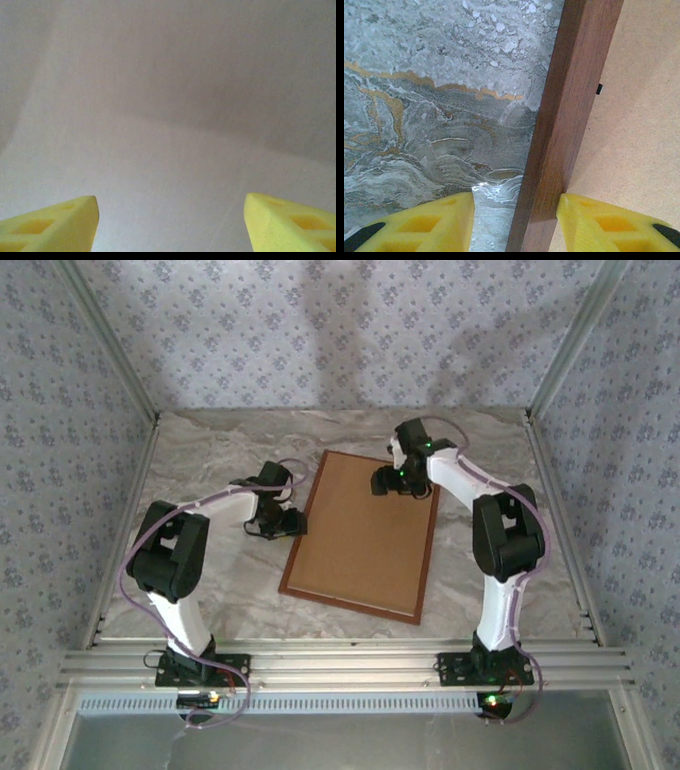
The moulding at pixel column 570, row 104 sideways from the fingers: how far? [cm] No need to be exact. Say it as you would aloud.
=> right two centimetres
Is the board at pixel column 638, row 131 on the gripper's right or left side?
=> right
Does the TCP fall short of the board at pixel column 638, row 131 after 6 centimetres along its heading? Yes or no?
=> no
